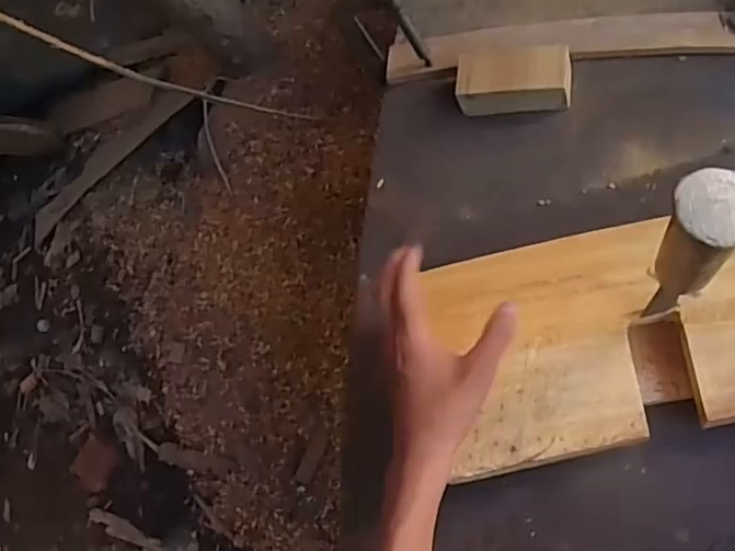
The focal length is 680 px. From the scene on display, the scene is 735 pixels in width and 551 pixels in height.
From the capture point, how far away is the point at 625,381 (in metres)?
0.445

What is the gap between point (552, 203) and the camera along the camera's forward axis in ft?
1.857

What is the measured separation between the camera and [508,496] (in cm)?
49.8

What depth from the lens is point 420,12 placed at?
0.710m

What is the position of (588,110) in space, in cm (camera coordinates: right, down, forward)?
(19.2, -15.8, 58.9)

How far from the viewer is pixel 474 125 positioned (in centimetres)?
62.5

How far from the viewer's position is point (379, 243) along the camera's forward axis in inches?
24.02

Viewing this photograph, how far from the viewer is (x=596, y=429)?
43.6 cm

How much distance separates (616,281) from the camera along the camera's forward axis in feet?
1.514

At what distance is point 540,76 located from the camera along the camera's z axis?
57.7 centimetres
